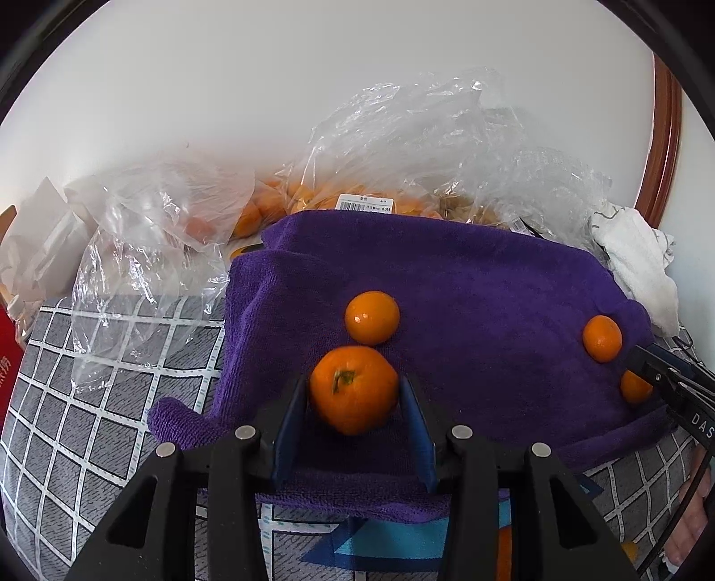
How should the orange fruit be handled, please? Please hold it gently around its sides, using just enough force to keep it from slipping without bruising it.
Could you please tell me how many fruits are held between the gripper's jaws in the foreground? One fruit
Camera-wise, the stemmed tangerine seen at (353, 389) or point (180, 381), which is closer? the stemmed tangerine seen at (353, 389)
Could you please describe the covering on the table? The table has a grey covering with a pale grid of crossing lines.
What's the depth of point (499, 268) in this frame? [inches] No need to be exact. roughly 9 inches
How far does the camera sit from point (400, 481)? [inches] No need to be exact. roughly 3 inches
